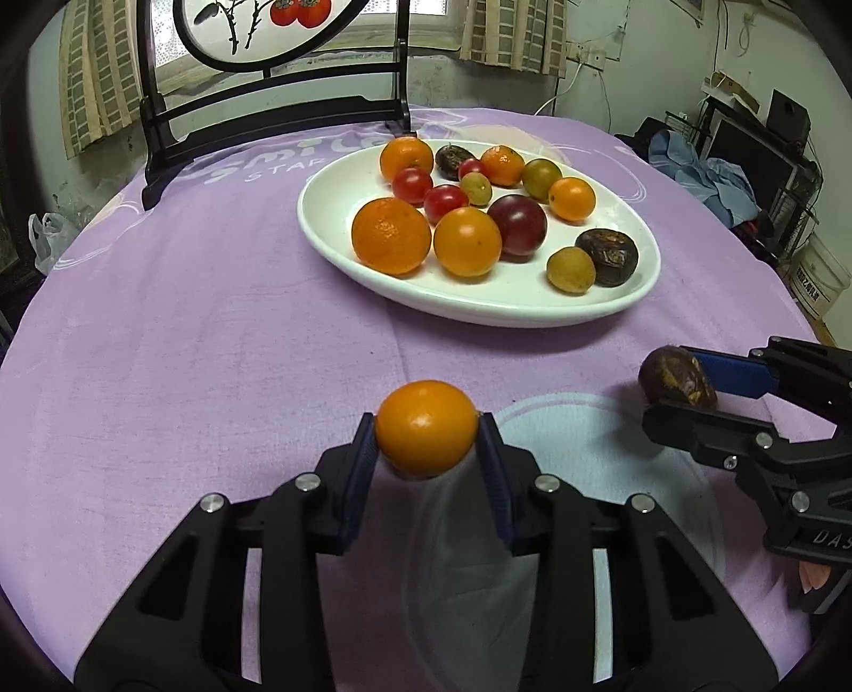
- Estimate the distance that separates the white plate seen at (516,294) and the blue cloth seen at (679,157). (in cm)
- 116.1 cm.
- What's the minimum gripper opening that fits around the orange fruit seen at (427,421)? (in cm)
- 3.4 cm.
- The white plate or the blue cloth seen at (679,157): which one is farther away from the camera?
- The blue cloth.
